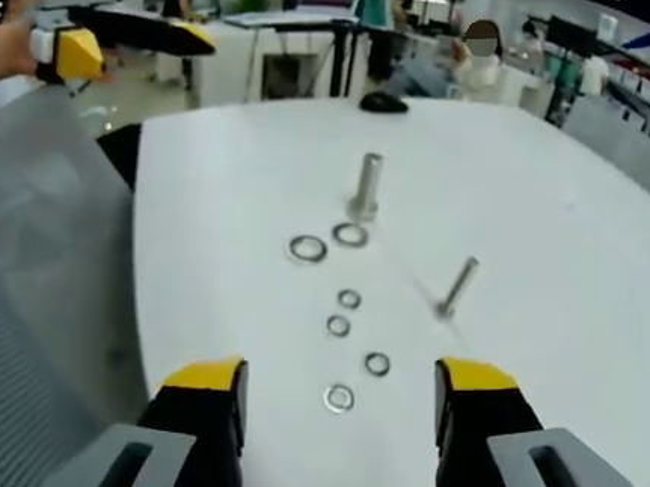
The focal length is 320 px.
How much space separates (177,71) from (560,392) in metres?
4.194

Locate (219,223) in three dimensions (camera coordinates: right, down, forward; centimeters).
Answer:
(-10.0, -1.8, 29.2)

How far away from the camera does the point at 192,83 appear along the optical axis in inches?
113.34

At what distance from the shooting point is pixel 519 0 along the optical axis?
127.12 inches

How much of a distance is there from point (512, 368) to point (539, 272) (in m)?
0.136

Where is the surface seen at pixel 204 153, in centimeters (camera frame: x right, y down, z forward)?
(-16.3, -12.0, 39.8)

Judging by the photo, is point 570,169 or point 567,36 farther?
point 567,36

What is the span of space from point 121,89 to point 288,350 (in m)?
4.283

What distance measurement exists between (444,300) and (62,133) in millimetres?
394

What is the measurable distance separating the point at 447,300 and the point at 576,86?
13.466 feet

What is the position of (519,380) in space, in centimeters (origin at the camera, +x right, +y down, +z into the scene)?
(14.4, 10.5, 19.1)

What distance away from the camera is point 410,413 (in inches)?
6.87

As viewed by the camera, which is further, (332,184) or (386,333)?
(332,184)

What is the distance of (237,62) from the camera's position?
1.914 m

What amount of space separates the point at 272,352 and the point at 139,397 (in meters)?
0.098

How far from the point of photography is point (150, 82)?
3311 mm

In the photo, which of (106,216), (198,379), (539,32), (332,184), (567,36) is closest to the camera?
(198,379)

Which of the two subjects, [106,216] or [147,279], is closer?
[147,279]

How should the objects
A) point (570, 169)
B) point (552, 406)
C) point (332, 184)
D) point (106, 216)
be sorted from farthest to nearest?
point (570, 169), point (332, 184), point (106, 216), point (552, 406)

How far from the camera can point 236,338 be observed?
0.672ft

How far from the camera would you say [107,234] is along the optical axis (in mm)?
260

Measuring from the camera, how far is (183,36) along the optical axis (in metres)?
0.188

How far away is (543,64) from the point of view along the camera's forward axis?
2732mm
